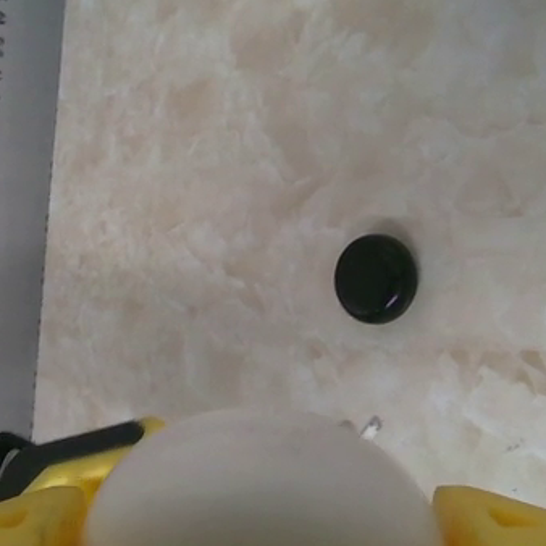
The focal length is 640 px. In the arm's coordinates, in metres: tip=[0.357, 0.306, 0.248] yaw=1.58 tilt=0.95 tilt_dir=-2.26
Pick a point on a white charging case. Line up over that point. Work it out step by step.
White charging case: pixel (264, 530)
Spot straight below the gripper: (259, 518)
Error right in the image ≈ 0.012 m
Error up in the image ≈ 0.003 m
Image right, in the arm's axes = (cos(yaw), sin(yaw)) = (cos(1.58), sin(1.58)) = (-0.009, 1.000)
Image up, in the arm's axes = (-sin(yaw), cos(yaw)) = (-1.000, -0.009)
Move = error right × image right + error up × image up = 0.012 × (-0.009, 1.000) + 0.003 × (-1.000, -0.009) = (-0.003, 0.012) m
Target = tip + move = (0.357, 0.306) + (-0.003, 0.012) = (0.354, 0.318) m
Distance to move = √((-0.003)² + 0.012²) = 0.012 m
Lined up to begin with (within 0.02 m)? 0.012 < 0.02, so yes
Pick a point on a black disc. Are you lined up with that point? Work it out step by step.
Black disc: pixel (378, 278)
Spot straight below the gripper: (259, 518)
Error right in the image ≈ -0.131 m (as if seen from straight overhead; perspective puts the point's pixel right of the landing spot)
Error up in the image ≈ 0.059 m
Image right, in the arm's axes = (cos(yaw), sin(yaw)) = (cos(1.58), sin(1.58)) = (-0.009, 1.000)
Image up, in the arm's axes = (-sin(yaw), cos(yaw)) = (-1.000, -0.009)
Move = error right × image right + error up × image up = -0.131 × (-0.009, 1.000) + 0.059 × (-1.000, -0.009) = (-0.058, -0.132) m
Target = tip + move = (0.357, 0.306) + (-0.058, -0.132) = (0.299, 0.174) m
Distance to move = √((-0.058)² + (-0.132)²) = 0.144 m
Lined up (within 0.02 m)? 0.144 ≥ 0.02, so no
